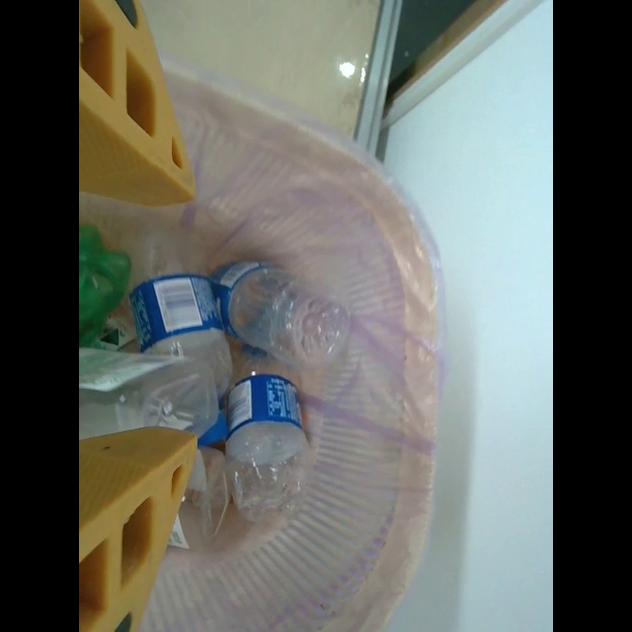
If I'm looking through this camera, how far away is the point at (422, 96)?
About 28 in
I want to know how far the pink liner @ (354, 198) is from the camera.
About 9 in
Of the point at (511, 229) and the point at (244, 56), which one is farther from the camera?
The point at (244, 56)
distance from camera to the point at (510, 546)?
About 13 in
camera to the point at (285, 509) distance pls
About 11 in
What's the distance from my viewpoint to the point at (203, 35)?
About 20 in
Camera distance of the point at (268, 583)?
About 8 in
